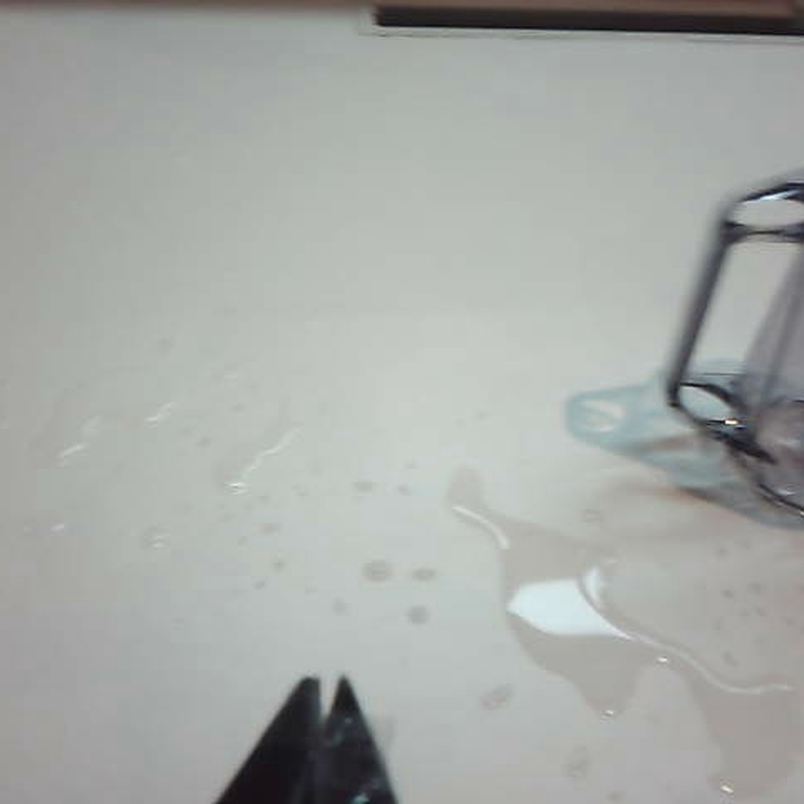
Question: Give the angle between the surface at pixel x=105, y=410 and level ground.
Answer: 0°

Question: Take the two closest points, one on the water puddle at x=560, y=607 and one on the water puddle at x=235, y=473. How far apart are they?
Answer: 0.059m

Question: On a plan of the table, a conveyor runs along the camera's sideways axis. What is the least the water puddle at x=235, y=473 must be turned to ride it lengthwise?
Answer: 61°

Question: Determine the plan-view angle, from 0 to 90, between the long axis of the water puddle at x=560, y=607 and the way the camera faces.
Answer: 49°

